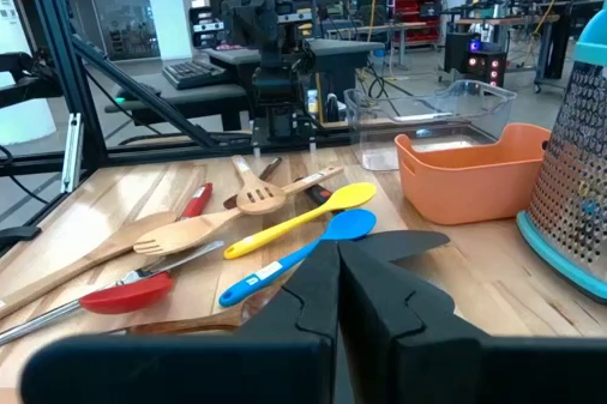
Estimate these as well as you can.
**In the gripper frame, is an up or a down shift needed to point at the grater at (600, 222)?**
Down

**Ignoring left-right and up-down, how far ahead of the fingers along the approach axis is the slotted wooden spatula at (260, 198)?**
14.2 inches

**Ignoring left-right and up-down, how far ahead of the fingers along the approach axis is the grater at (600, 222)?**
7.7 inches

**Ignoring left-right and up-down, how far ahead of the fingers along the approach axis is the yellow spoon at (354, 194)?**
14.0 inches

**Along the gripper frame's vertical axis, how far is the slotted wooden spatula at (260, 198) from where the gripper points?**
Down by 5.0 inches

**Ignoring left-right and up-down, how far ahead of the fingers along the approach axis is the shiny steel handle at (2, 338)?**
6.8 inches

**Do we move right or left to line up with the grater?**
Right

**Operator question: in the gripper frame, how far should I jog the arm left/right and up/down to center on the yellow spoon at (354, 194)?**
Right by 2.2 inches, down by 4.7 inches

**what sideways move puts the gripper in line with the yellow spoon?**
Right by 2.2 inches

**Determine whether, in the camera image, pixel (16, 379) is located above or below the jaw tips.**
Below

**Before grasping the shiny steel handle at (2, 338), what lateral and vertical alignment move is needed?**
Left by 10.6 inches, down by 7.2 inches

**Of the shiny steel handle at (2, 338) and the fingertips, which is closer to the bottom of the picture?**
The shiny steel handle at (2, 338)

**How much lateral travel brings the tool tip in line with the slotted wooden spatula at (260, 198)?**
Left by 2.4 inches

